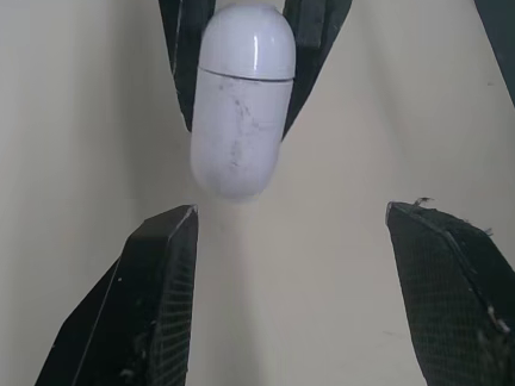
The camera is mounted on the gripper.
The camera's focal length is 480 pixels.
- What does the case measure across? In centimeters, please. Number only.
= 2.0
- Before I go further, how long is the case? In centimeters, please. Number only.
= 4.1
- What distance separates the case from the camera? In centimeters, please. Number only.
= 9.6
